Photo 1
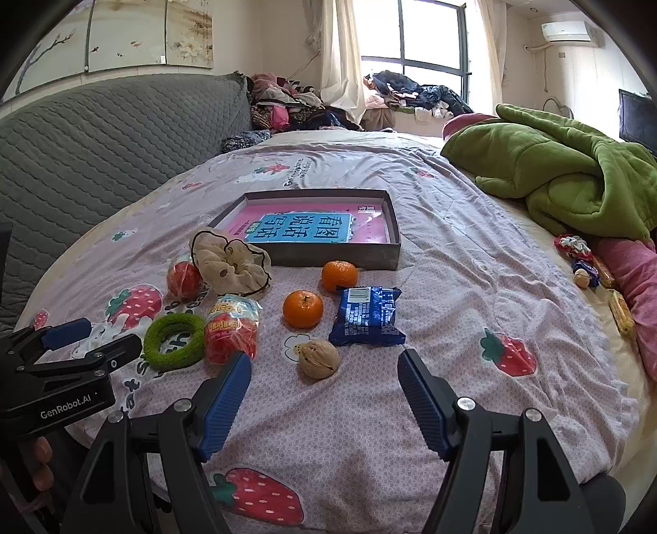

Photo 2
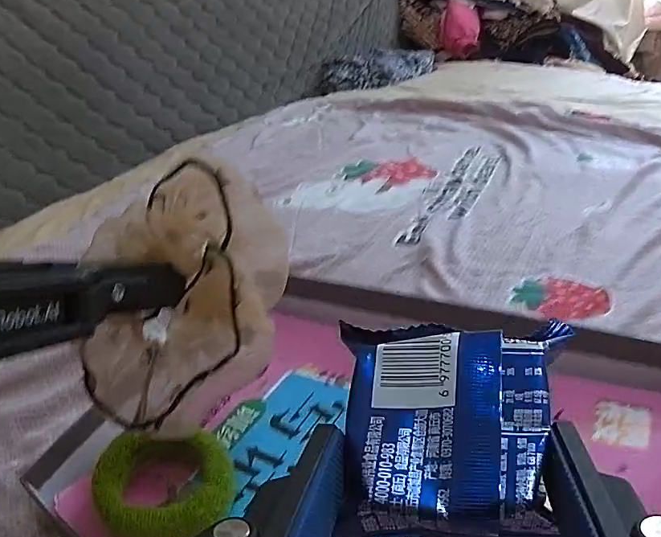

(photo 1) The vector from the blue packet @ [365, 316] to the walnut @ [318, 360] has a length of 6.1 centimetres.
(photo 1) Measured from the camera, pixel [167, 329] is 23.6 centimetres away.
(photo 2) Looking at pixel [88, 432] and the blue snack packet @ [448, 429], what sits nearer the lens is the blue snack packet @ [448, 429].
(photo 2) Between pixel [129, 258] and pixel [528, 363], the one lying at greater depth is pixel [129, 258].
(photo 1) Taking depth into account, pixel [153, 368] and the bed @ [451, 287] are 34.6 centimetres apart.
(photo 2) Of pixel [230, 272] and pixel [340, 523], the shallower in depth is pixel [340, 523].
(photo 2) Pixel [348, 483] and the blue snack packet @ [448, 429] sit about 2.7 centimetres from each other.
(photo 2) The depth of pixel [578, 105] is 90.3 centimetres.
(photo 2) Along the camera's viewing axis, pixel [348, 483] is 11.0 centimetres out.
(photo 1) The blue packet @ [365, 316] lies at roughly 22.5 centimetres from the camera.
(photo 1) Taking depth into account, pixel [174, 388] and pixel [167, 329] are 7.8 centimetres apart.
